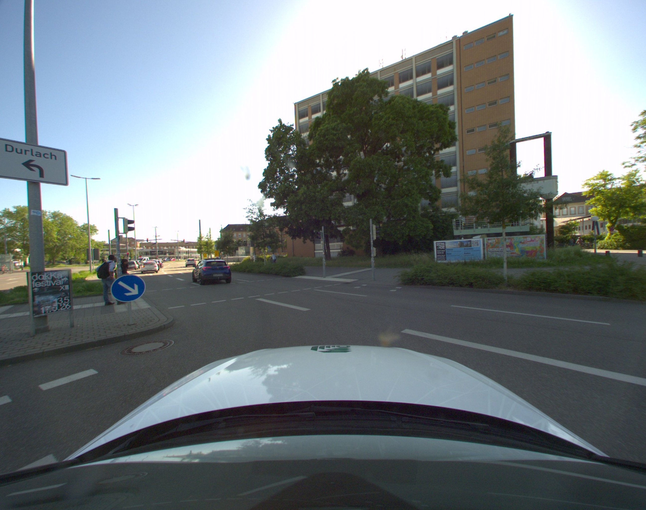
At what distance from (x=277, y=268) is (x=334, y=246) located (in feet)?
73.3

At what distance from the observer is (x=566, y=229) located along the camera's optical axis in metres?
48.4

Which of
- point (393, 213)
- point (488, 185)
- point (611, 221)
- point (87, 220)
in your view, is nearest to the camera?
point (488, 185)

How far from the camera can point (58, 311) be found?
7809mm

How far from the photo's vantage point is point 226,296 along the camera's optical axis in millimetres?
9743

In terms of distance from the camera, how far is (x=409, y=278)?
37.0ft

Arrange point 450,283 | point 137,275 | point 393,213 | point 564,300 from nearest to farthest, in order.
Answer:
point 137,275 → point 564,300 → point 450,283 → point 393,213

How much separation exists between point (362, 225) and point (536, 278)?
14214 mm

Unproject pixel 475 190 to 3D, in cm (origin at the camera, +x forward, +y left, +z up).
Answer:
(1016, -623, 261)

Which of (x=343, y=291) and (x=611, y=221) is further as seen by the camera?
(x=611, y=221)

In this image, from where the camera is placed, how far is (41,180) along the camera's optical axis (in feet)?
16.5

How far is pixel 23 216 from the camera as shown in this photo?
76472 mm

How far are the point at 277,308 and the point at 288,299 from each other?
142cm

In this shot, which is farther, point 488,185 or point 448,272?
point 448,272

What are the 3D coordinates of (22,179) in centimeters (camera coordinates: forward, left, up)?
(484, 611, 147)

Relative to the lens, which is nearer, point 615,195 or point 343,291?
point 343,291

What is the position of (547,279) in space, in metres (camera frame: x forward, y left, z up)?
(8.09, -7.37, -0.86)

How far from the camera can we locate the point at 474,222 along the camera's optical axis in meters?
10.2

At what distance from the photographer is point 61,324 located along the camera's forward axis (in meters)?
5.55

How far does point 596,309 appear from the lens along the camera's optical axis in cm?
608

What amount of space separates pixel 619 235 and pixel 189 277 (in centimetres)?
4993

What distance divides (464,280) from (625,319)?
186 inches

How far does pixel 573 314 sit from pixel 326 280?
11.3m
